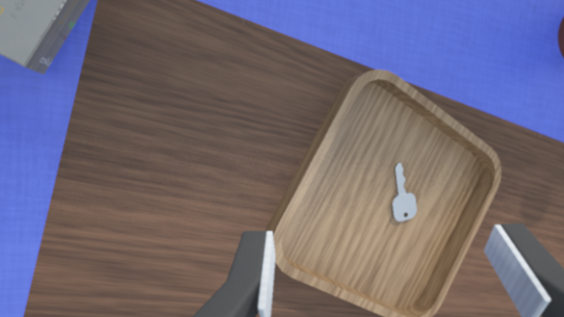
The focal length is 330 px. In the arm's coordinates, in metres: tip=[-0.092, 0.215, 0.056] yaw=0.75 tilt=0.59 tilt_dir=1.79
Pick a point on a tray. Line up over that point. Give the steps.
Tray: at (360, 189)
Where the gripper would land: (281, 183)
Gap right in the image ≈ 0.060 m
Gap up in the image ≈ -0.008 m
Image right, in the arm's axes = (cos(yaw), sin(yaw)) = (cos(0.75), sin(0.75)) = (0.732, 0.682)
Image up, in the arm's axes = (-sin(yaw), cos(yaw)) = (-0.682, 0.732)
Move = gap right × image right + gap up × image up = 0.060 × (0.732, 0.682) + (-0.008) × (-0.682, 0.732) = (0.049, 0.035) m
New position = tip + move = (-0.092, 0.215) + (0.049, 0.035) = (-0.043, 0.250) m
Length of the move = √(0.049² + 0.035²) = 0.060 m
Lined up before the move (within 0.02 m)? 0.060 ≥ 0.02, so no
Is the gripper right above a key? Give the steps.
Key: at (401, 198)
Where the gripper would land: (281, 183)
Gap right in the image ≈ 0.094 m
Gap up in the image ≈ -0.018 m
Image right, in the arm's axes = (cos(yaw), sin(yaw)) = (cos(0.75), sin(0.75)) = (0.732, 0.682)
Image up, in the arm's axes = (-sin(yaw), cos(yaw)) = (-0.682, 0.732)
Move = gap right × image right + gap up × image up = 0.094 × (0.732, 0.682) + (-0.018) × (-0.682, 0.732) = (0.081, 0.051) m
New position = tip + move = (-0.092, 0.215) + (0.081, 0.051) = (-0.011, 0.266) m
Length of the move = √(0.081² + 0.051²) = 0.096 m
Lined up (within 0.02 m)? 0.096 ≥ 0.02, so no
